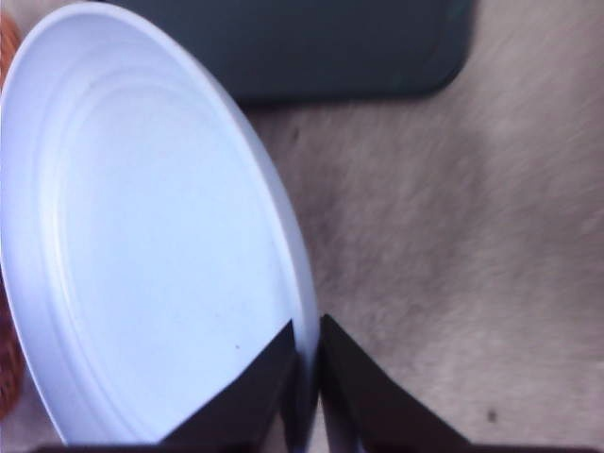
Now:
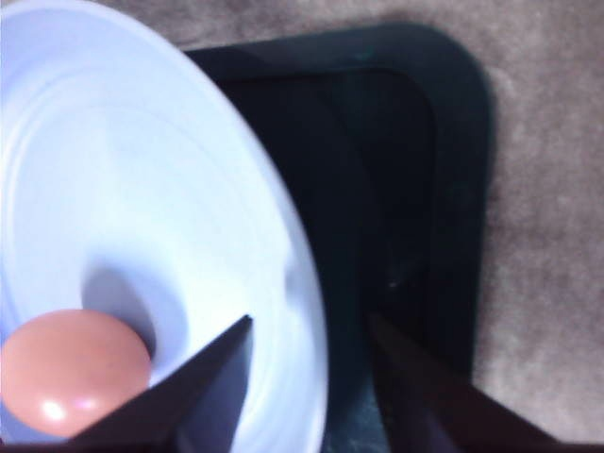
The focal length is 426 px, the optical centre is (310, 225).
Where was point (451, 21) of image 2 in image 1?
out of view
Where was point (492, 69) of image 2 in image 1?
out of view
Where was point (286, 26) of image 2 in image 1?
out of view
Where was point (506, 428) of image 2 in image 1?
on the gripper
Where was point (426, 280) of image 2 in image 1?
out of view
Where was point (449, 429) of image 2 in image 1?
on the gripper
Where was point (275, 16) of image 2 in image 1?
out of view
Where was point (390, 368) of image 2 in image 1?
on the gripper
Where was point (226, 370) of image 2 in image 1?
on the gripper
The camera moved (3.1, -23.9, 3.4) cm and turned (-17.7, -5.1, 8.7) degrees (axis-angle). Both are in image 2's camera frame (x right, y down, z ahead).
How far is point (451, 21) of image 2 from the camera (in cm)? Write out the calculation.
Same point in image 1: out of view, so can't triangulate
Depth ~ 10.2 cm
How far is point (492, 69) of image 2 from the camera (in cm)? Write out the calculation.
Same point in image 1: out of view, so can't triangulate
Depth ~ 10.1 cm
